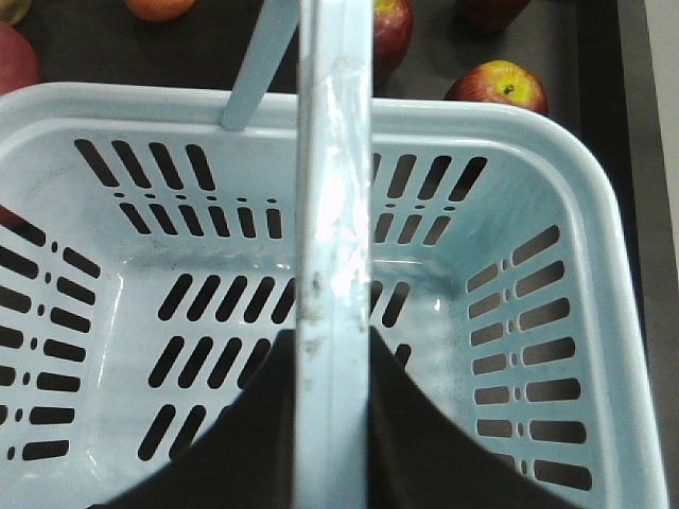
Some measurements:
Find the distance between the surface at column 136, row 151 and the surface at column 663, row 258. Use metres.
Looks like 0.324 metres.

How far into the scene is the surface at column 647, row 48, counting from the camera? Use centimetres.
Somewhere near 40.7 centimetres.

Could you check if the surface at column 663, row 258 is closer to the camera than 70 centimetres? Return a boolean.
True

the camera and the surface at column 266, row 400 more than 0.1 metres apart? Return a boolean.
False

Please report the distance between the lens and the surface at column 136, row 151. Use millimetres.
Estimated at 241 millimetres.

